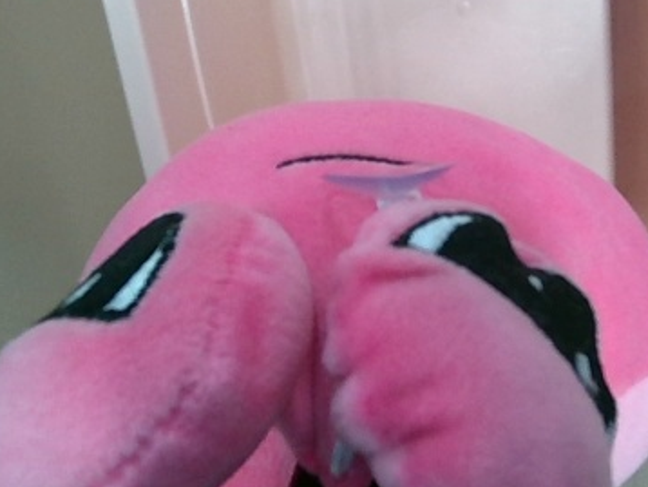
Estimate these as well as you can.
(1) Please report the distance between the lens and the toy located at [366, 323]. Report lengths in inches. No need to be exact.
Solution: The depth is 4 in.
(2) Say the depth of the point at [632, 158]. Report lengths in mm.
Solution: I'd say 357 mm.
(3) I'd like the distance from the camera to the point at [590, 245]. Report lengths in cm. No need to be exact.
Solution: The camera is 14 cm from the point at [590, 245].
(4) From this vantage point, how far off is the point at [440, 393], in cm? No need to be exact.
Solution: It's roughly 9 cm from the lens.
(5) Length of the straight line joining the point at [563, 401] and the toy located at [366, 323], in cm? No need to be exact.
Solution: Estimated: 3 cm.
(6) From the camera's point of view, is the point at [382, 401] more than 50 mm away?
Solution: yes
